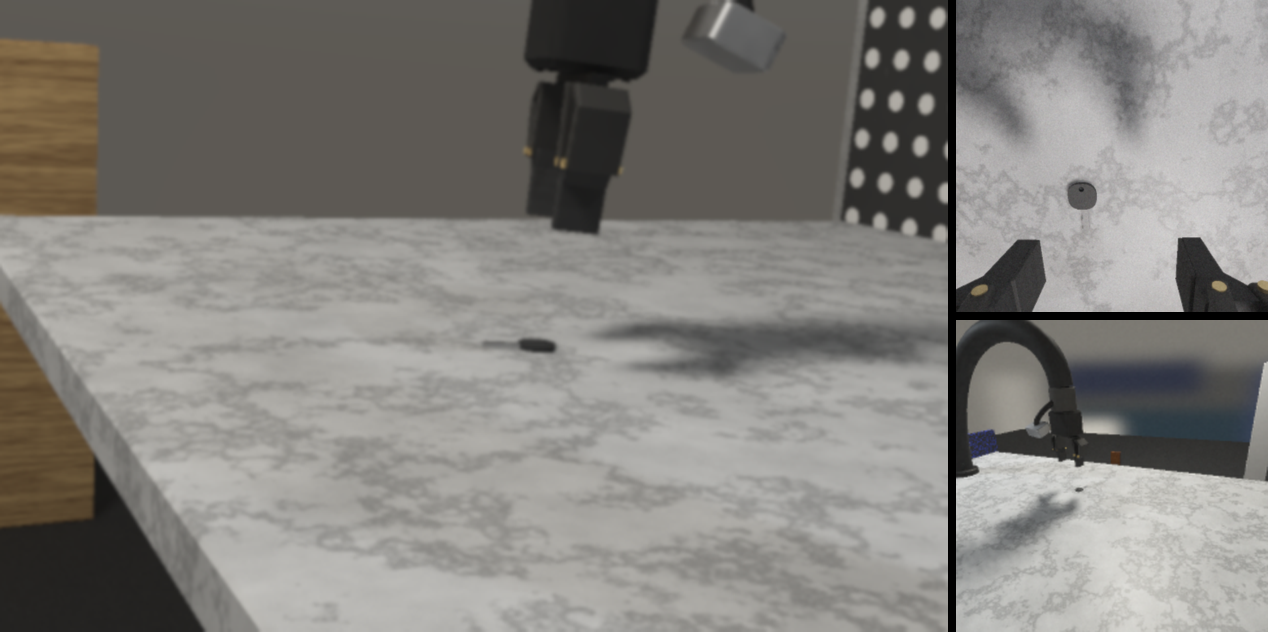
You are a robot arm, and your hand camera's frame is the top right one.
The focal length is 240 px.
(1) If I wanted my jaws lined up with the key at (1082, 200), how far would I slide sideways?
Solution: 2.6 centimeters left
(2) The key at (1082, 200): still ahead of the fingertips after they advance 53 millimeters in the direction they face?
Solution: Yep
